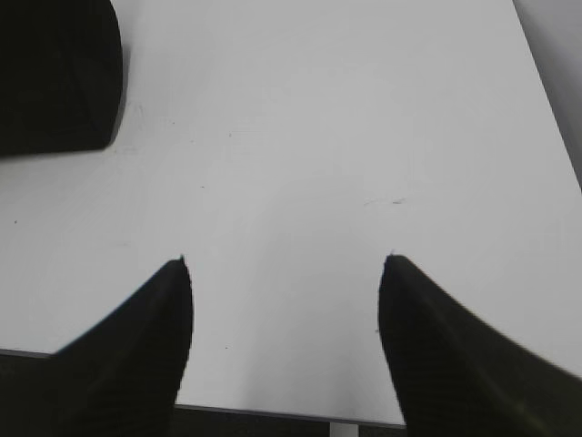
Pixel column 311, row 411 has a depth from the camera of 11.6 in.
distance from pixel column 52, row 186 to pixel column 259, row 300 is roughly 8.0 in
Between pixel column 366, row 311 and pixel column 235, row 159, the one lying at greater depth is pixel column 235, row 159.
